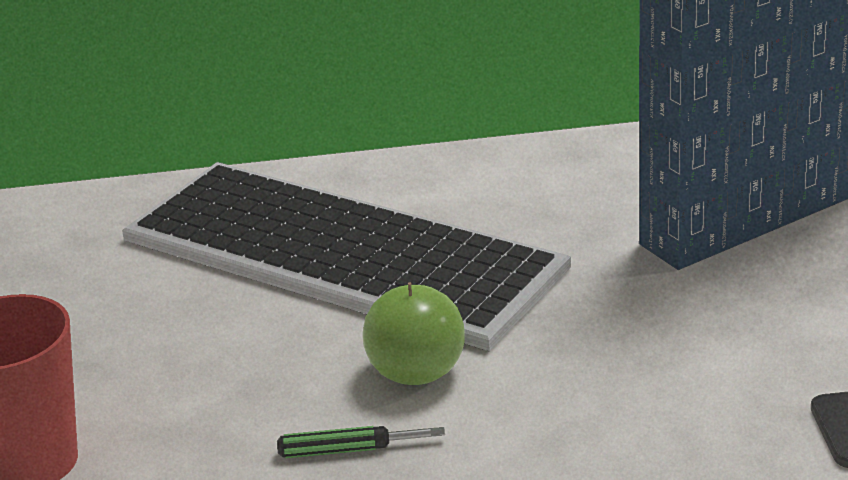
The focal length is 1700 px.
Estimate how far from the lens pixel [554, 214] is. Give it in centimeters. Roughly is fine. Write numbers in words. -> one hundred forty-three centimetres
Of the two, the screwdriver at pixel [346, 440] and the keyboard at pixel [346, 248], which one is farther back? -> the keyboard
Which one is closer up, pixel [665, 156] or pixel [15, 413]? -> pixel [15, 413]
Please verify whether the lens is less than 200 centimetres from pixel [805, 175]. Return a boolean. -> true
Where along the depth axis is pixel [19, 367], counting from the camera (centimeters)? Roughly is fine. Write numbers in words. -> one hundred ten centimetres
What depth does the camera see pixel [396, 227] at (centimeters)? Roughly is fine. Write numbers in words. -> one hundred thirty-nine centimetres
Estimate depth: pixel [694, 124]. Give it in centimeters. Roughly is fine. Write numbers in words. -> one hundred twenty-eight centimetres
